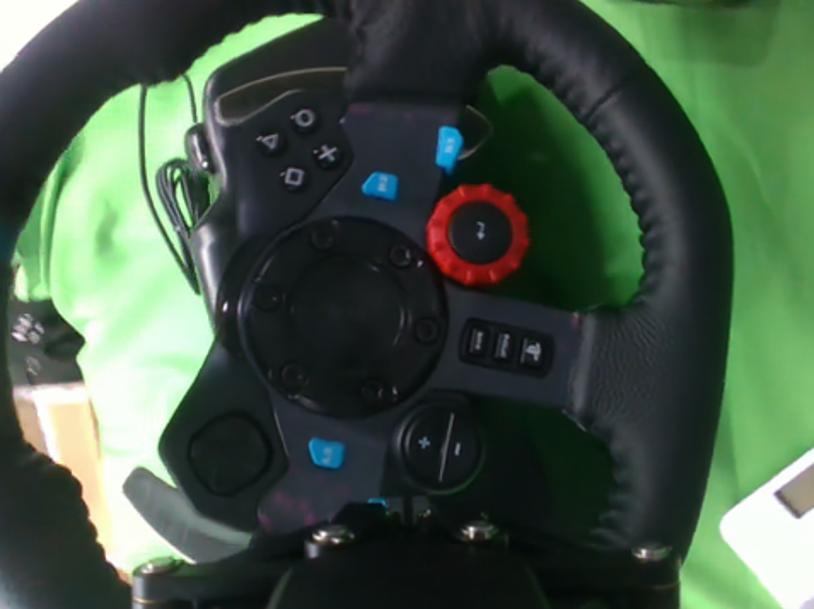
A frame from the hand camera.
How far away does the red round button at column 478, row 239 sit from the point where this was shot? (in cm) I'd say 26.7 cm.
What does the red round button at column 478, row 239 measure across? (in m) Probably around 0.034 m.
